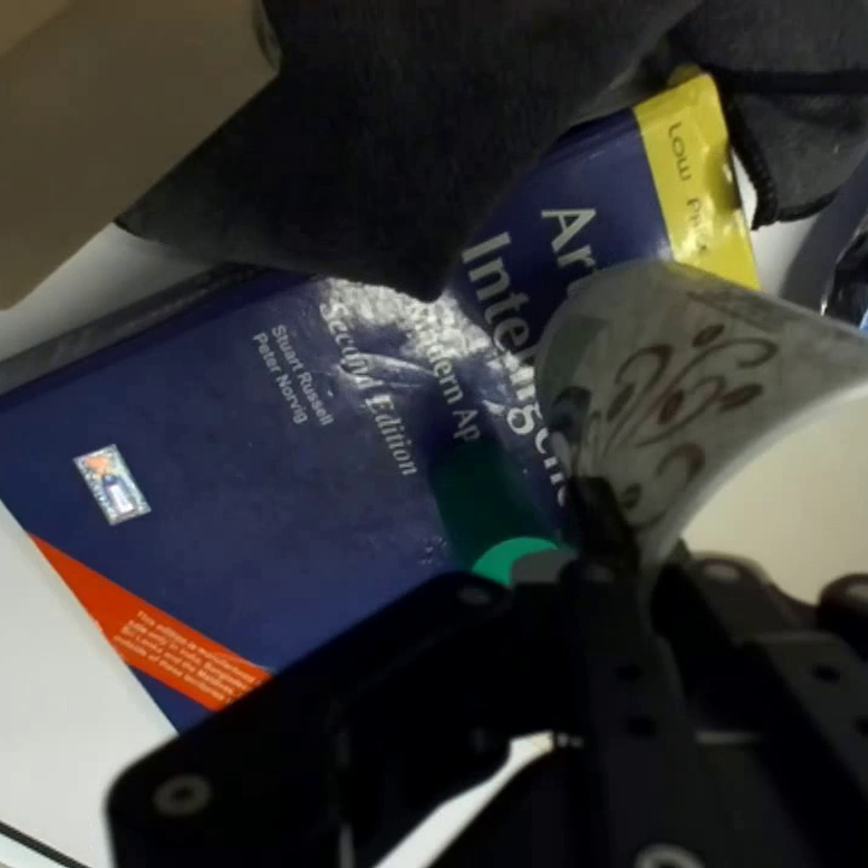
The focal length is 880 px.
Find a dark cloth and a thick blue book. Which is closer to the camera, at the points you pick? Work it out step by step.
Dark cloth: pixel (346, 179), depth ~ 21.7 cm
Thick blue book: pixel (207, 441), depth ~ 26.7 cm
Comparison: 21.7 < 26.7
Answer: dark cloth
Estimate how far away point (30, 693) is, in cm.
34.4
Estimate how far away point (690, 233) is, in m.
0.27
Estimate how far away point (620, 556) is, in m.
0.14
